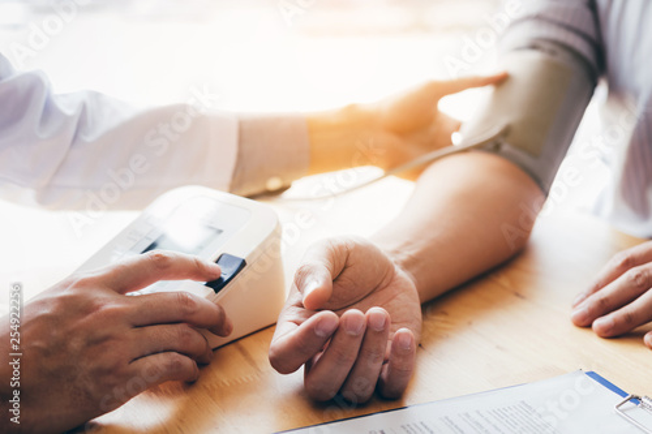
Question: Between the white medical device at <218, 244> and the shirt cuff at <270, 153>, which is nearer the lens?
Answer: The white medical device.

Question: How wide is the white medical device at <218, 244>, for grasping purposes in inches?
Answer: ~4.5 in.

